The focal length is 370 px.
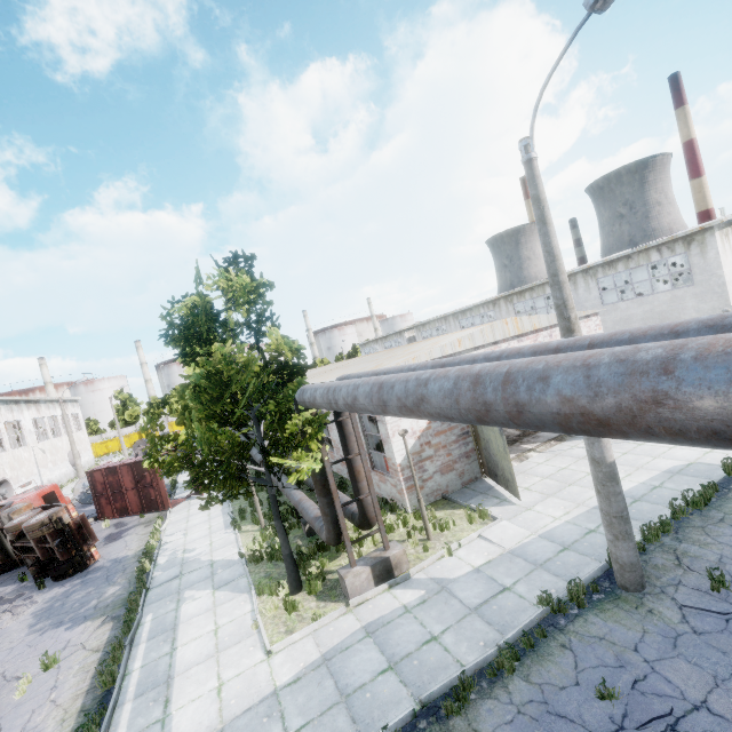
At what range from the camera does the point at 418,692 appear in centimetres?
619

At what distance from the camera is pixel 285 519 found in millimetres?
14844

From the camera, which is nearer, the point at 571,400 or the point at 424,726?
the point at 571,400

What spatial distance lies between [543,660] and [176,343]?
10078 millimetres

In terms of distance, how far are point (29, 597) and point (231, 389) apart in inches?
539

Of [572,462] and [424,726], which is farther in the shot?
[572,462]

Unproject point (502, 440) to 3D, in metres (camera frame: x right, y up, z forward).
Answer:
(4.34, -2.38, 11.63)

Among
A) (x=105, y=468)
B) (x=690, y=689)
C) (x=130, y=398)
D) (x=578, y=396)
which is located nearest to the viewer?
(x=578, y=396)

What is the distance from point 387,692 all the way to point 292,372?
6864 millimetres

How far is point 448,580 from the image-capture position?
8.80m

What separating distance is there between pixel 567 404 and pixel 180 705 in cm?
943

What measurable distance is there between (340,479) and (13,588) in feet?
46.5

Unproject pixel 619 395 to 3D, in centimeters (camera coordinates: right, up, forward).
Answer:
(142, -16, 205)

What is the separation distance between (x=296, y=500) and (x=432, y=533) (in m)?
5.12

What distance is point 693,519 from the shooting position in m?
8.73

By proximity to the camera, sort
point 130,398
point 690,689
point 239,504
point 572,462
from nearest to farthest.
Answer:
point 690,689 < point 572,462 < point 239,504 < point 130,398

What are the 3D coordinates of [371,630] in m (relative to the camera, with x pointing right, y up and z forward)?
(0.11, -5.67, 7.84)

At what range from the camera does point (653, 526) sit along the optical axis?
27.8ft

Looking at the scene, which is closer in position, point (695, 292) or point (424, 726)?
point (424, 726)

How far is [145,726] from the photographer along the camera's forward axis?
22.6 feet

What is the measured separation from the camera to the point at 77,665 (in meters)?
9.21

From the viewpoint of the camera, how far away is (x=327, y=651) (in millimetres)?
7582

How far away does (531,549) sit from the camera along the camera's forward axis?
9172 mm
